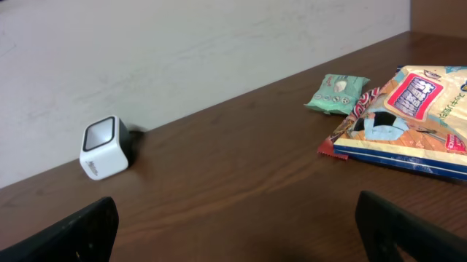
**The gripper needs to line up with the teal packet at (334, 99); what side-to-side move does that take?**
Right by 17.3 cm.

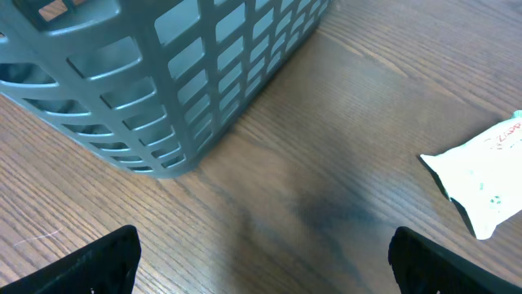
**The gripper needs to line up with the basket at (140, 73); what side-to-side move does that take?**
Left by 4.9 cm.

